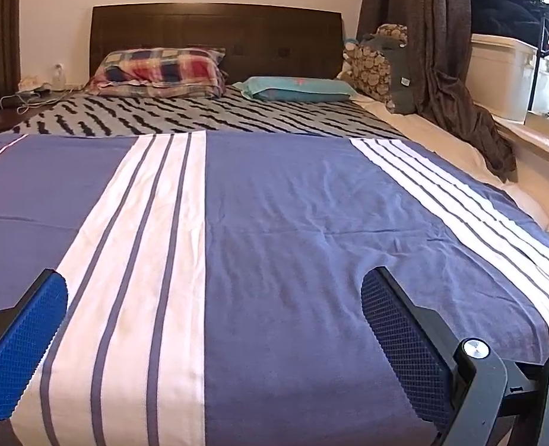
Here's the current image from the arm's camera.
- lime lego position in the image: no lime lego visible
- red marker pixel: not found
- pixel of the teal pillow: (298, 91)
- true distance the dark headboard at pixel (212, 32) to pixel (358, 341): 192 cm
- point-to-point distance pixel (272, 50)–pixel (79, 229): 174 cm
